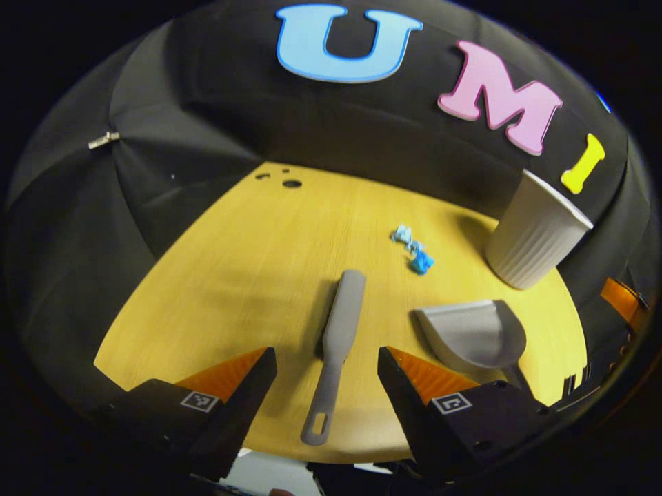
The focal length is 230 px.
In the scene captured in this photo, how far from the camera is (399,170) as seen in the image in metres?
0.577

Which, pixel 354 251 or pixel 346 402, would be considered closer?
pixel 346 402

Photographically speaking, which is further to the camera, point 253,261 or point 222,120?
point 222,120

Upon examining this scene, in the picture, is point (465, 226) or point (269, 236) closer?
point (269, 236)

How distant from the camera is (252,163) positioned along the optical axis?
2.099 feet

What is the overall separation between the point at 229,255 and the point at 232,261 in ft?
0.050

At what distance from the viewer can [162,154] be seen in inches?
17.16

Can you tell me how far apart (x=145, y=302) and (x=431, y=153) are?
0.734 meters

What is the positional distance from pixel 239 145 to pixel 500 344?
859mm

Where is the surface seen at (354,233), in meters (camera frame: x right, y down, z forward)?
(0.047, -0.033, 0.444)

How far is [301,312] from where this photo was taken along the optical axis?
29.2cm

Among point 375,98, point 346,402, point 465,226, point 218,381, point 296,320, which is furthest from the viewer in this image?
point 465,226

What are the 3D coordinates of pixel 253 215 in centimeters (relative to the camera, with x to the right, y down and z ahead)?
(-16.4, -7.8, 44.4)

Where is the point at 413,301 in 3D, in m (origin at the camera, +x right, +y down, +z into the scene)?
(0.136, 0.099, 0.336)

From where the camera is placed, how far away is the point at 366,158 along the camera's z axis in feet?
1.848

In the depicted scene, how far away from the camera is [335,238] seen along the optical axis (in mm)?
424

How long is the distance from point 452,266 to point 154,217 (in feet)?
2.589

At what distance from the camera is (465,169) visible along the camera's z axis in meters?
0.505

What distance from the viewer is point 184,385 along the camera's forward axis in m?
0.074

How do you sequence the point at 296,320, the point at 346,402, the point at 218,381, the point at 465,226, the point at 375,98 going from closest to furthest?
the point at 218,381
the point at 346,402
the point at 296,320
the point at 375,98
the point at 465,226

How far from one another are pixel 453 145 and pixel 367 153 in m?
0.242

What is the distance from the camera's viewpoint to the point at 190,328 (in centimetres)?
23.7

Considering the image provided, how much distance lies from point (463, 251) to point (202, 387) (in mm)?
544
